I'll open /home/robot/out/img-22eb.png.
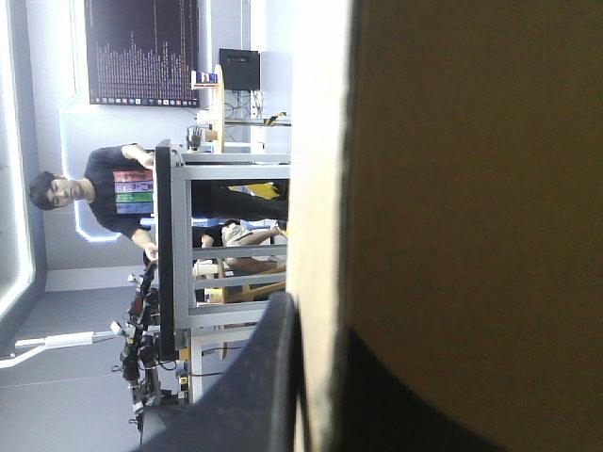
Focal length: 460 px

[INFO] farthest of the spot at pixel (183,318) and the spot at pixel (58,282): the spot at pixel (58,282)
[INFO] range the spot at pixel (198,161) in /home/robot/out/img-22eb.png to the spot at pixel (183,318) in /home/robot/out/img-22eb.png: 0.8 meters
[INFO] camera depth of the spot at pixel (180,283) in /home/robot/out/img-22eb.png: 2.0 meters
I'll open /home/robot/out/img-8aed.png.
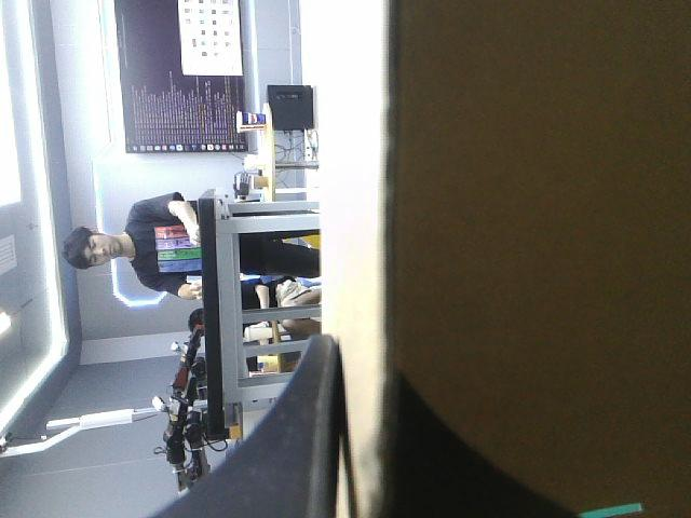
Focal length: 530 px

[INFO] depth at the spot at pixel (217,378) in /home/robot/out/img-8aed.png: 2.1 meters
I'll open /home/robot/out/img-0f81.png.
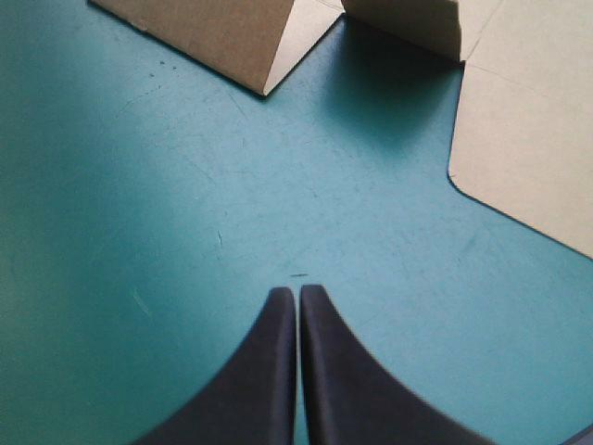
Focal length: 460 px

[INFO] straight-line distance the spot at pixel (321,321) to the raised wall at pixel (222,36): 0.3 meters
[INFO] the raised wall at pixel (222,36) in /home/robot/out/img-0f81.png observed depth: 0.3 meters
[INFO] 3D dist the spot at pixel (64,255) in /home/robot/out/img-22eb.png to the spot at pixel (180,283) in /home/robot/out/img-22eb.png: 4.2 meters
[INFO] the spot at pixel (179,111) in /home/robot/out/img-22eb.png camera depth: 5.5 meters
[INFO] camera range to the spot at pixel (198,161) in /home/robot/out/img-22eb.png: 2.4 meters
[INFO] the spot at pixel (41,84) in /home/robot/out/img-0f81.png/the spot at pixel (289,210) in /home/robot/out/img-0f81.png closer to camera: the spot at pixel (289,210) in /home/robot/out/img-0f81.png
